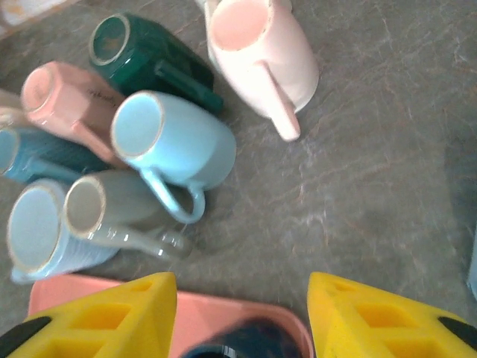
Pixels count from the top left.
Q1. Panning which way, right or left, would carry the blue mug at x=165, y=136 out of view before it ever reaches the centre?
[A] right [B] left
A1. A

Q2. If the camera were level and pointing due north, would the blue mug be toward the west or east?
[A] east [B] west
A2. B

